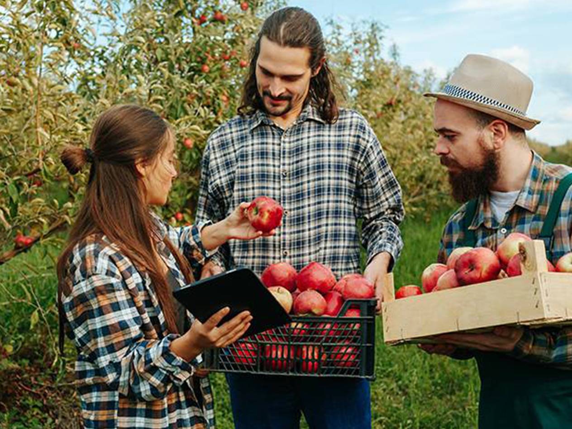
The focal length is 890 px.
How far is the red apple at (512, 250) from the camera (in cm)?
241.4
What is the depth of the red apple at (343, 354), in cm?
250.0
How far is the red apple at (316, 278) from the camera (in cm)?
280.5
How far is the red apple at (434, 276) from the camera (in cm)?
263.5
